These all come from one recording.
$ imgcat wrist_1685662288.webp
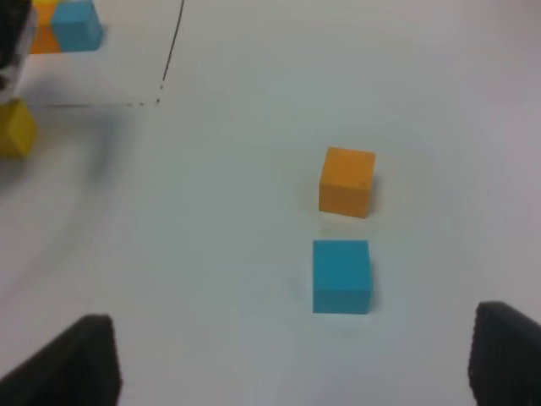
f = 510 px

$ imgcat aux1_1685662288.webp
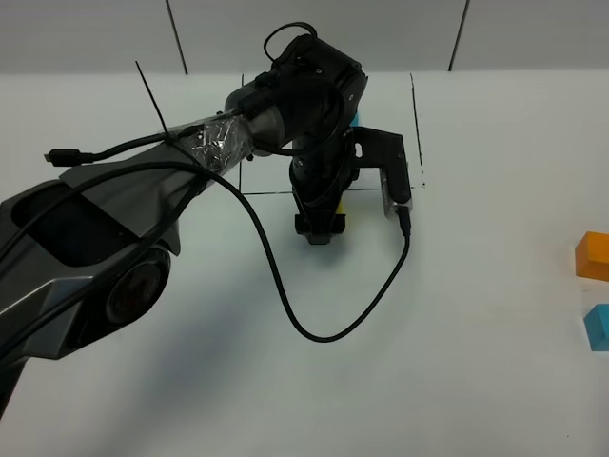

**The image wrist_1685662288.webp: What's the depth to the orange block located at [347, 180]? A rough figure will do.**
about 41 cm

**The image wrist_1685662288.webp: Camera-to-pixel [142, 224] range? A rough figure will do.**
about 44 cm

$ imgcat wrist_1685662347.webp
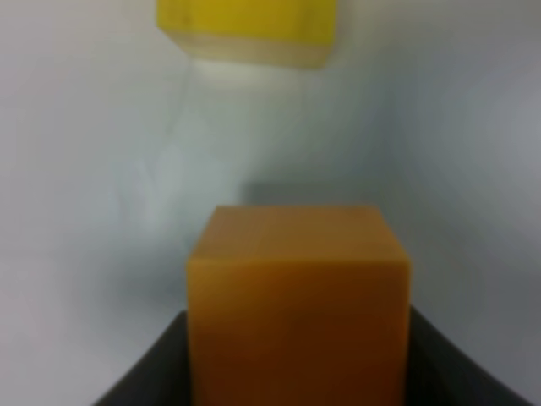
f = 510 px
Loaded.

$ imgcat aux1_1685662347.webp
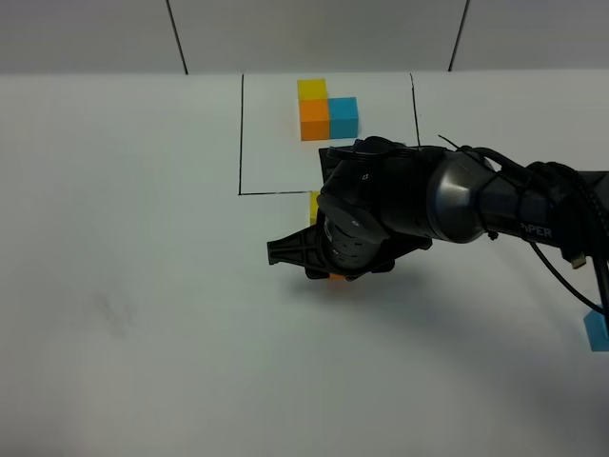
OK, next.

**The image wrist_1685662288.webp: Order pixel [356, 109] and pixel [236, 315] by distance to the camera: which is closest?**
pixel [236, 315]

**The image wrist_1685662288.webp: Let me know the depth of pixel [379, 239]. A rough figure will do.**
about 42 cm

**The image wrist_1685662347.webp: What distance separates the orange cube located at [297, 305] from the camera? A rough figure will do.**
about 10 cm

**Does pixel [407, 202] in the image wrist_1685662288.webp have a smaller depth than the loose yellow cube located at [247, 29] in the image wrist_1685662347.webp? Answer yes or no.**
no

